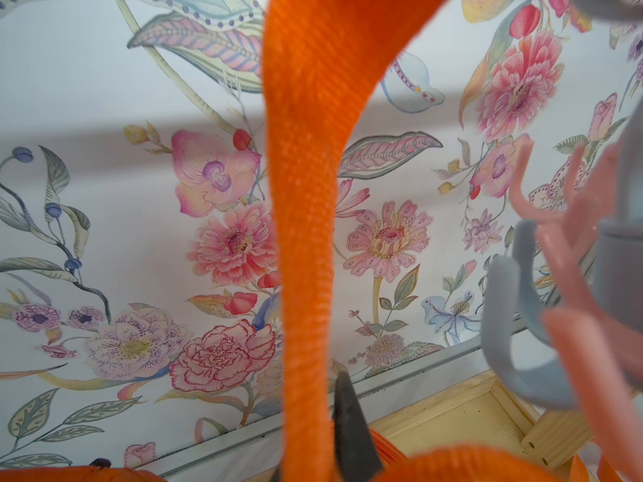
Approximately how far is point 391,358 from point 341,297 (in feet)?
0.728

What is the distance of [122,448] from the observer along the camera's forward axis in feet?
1.428

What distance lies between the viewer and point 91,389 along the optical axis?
361 mm

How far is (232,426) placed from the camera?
49.2 cm

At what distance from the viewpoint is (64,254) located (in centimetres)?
26.8

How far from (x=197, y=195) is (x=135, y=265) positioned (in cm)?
10.1

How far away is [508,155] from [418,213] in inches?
6.29

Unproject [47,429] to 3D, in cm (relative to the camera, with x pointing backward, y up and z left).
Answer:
(-37.1, -23.0, 35.5)

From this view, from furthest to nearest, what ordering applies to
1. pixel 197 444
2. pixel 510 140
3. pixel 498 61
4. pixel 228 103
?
pixel 197 444 > pixel 510 140 > pixel 498 61 > pixel 228 103

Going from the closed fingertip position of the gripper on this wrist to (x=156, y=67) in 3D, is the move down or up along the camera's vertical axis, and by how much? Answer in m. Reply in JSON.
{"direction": "up", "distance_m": 0.178}

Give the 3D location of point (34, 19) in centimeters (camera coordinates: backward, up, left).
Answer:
(-18.6, 13.9, 19.2)

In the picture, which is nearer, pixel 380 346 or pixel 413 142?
pixel 413 142

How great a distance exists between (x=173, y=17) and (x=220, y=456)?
22.02 inches

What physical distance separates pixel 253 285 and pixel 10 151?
24.2 centimetres

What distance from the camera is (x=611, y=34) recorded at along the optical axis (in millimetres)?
337

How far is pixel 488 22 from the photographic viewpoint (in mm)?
287

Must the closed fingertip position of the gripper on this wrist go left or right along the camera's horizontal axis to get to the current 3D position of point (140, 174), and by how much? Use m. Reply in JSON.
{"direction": "left", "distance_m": 0.169}

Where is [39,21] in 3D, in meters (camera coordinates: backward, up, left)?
(-0.187, 0.138, 0.189)

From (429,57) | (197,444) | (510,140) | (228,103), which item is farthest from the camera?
(197,444)

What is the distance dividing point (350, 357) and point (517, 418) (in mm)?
296

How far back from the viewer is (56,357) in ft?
1.054

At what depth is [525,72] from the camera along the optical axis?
331mm

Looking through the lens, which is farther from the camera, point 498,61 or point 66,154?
point 498,61

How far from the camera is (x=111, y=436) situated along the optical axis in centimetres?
41.6

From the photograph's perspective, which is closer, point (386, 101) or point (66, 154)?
point (66, 154)

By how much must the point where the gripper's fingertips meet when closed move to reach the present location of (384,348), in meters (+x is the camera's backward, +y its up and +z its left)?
(-0.449, -0.155, -0.124)

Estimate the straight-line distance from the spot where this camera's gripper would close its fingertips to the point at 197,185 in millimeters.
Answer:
241
